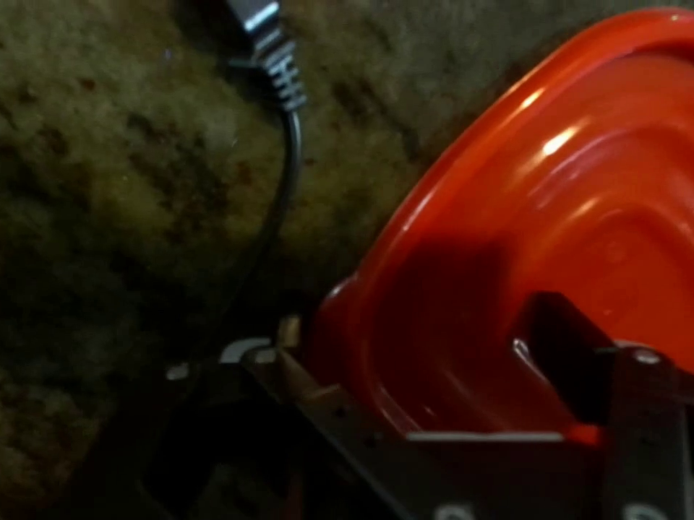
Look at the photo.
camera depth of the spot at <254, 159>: 145 mm.
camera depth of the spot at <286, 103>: 141 mm.
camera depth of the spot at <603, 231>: 160 mm.
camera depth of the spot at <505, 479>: 88 mm.
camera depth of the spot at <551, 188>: 153 mm.
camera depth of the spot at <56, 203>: 138 mm.
